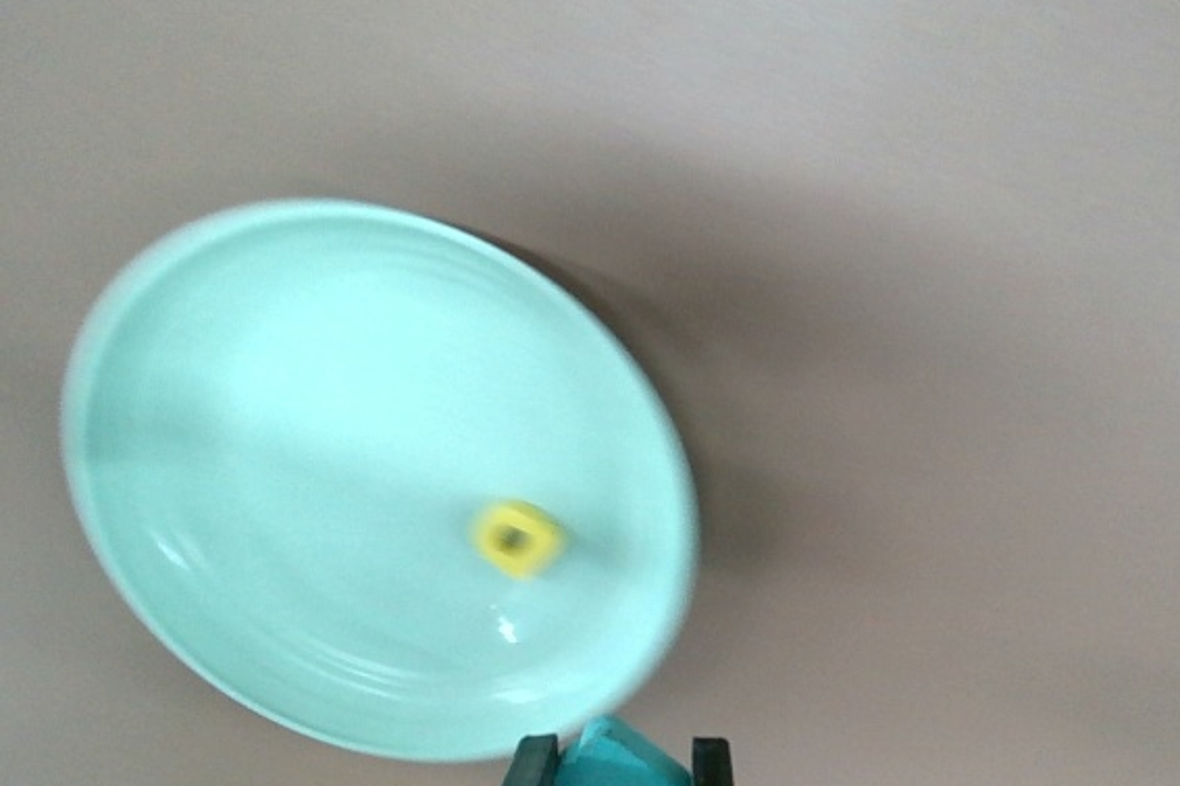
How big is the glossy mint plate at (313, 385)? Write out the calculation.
True size ≈ 20.1 cm
Opposite edges: (81, 332), (675, 628)
Size in pixels = √((675 − 81)² + (628 − 332)²) = 664 px
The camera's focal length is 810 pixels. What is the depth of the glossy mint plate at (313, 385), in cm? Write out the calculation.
Depth = focal length × true size / size in pixels = 810 × 20.1 / 664 = 24.5 cm
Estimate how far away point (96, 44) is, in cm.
22.6
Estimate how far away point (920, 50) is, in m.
0.216
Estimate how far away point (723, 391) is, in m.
0.260
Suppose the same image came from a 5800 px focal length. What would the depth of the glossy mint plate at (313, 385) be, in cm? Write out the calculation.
Depth = focal length × true size / size in pixels = 5800 × 20.1 / 664 = 175.6 cm
